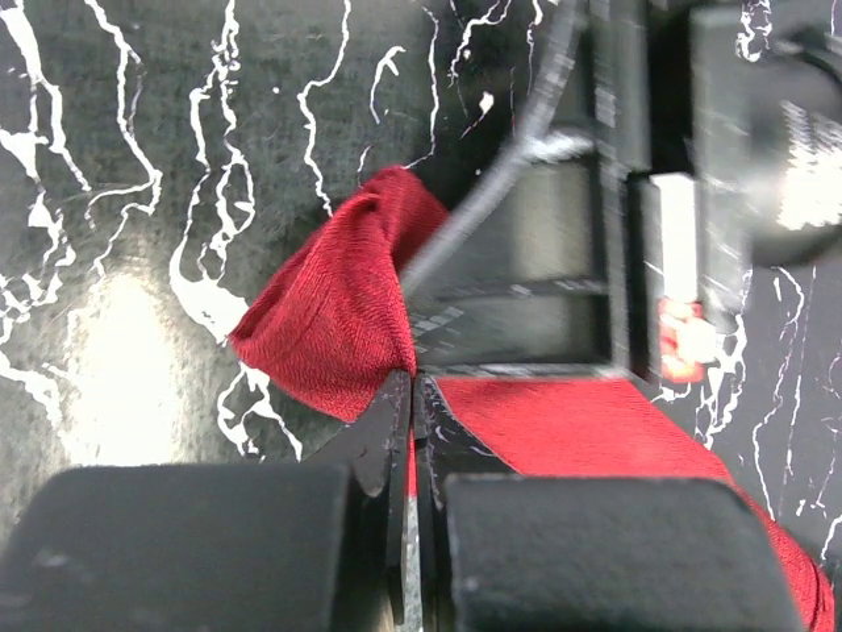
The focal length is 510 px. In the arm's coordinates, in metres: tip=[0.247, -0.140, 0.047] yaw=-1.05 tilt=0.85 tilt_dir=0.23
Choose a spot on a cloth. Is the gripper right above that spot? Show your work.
Cloth: at (325, 329)
Where the gripper would land: (383, 367)
Error right in the image ≈ -0.025 m
Error up in the image ≈ 0.015 m
Image right, in the arm's axes = (cos(yaw), sin(yaw)) = (cos(-1.05), sin(-1.05)) = (0.498, -0.867)
Image up, in the arm's axes = (-sin(yaw), cos(yaw)) = (0.867, 0.498)
Move = error right * image right + error up * image up = -0.025 * (0.498, -0.867) + 0.015 * (0.867, 0.498) = (0.001, 0.029) m
New position = tip + move = (0.247, -0.140) + (0.001, 0.029) = (0.248, -0.111) m
Distance to move = sqrt(0.001^2 + 0.029^2) = 0.029 m
Lined up (within 0.02 m)? 0.029 >= 0.02, so no
